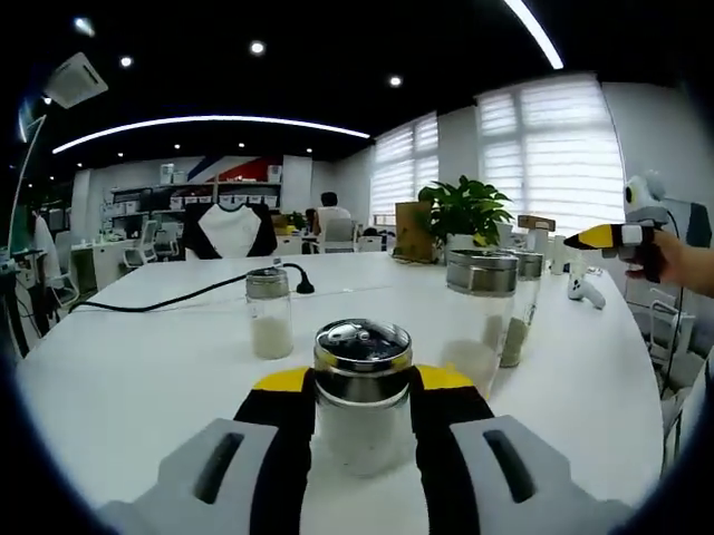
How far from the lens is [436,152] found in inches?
113.68

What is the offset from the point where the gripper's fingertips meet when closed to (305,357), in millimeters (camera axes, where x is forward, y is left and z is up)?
(102, 60, -46)

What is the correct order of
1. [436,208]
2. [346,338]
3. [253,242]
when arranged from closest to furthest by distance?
[346,338] < [436,208] < [253,242]

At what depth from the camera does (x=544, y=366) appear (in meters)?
0.19

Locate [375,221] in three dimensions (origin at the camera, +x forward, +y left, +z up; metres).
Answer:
(4.244, -0.194, 0.799)

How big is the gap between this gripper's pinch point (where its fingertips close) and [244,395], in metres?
0.12

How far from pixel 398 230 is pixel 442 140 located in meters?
2.44

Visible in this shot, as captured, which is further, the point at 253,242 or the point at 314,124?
the point at 314,124

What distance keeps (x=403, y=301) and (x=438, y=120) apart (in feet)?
10.50

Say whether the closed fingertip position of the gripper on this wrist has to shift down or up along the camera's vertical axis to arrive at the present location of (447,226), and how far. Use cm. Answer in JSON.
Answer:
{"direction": "up", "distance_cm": 19.5}

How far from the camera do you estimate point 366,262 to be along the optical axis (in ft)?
2.93

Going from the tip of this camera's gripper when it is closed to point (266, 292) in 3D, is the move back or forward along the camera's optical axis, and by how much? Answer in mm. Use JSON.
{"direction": "forward", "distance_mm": 82}

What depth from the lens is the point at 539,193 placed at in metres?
1.76

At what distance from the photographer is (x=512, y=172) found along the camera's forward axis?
198.0 centimetres

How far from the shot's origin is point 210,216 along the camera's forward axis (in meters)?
0.89

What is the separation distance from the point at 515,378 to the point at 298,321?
0.28 meters

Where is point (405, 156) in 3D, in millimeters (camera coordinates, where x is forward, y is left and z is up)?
(3451, -653, 1740)

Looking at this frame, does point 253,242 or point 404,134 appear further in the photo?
point 404,134

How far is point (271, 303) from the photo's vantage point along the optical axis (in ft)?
0.69

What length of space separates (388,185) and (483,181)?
72.91 inches

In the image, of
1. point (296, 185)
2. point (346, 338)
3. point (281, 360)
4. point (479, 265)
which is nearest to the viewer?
point (346, 338)

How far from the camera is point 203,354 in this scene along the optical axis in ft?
0.64

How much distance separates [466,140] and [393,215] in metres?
1.76

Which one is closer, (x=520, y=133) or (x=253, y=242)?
(x=253, y=242)

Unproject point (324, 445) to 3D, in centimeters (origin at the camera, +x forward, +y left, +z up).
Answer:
(11.6, 2.6, -11.6)

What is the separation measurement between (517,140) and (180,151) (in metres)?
5.81

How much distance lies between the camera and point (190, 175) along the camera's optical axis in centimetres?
371.8
